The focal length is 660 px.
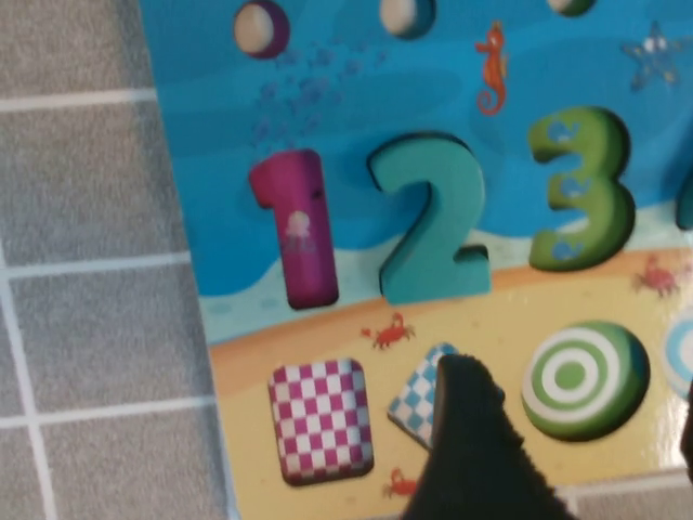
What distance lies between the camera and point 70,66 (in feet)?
0.531

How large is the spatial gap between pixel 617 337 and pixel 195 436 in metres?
0.119

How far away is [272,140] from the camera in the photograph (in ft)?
0.520

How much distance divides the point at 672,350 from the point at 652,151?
57mm

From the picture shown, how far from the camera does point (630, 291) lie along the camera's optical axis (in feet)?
0.585

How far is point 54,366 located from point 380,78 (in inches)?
4.47

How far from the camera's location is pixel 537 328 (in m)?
0.179

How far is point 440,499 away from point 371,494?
12.8 cm

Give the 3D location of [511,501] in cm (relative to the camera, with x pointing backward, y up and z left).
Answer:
(-6.6, -2.3, -1.6)

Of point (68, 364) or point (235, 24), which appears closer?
point (235, 24)

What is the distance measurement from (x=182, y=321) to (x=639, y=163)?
125mm

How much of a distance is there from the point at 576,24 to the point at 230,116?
85 millimetres

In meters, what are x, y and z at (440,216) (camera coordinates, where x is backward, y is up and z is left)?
(-0.161, 0.012, -0.022)

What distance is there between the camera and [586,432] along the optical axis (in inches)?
7.34

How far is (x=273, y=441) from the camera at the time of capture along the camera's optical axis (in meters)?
0.181

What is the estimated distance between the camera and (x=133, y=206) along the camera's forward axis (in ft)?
0.556

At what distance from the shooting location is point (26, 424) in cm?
18.0

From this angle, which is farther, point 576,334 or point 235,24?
point 576,334

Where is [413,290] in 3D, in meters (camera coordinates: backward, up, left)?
(-0.166, -0.006, -0.016)

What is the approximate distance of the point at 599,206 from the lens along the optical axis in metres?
0.170
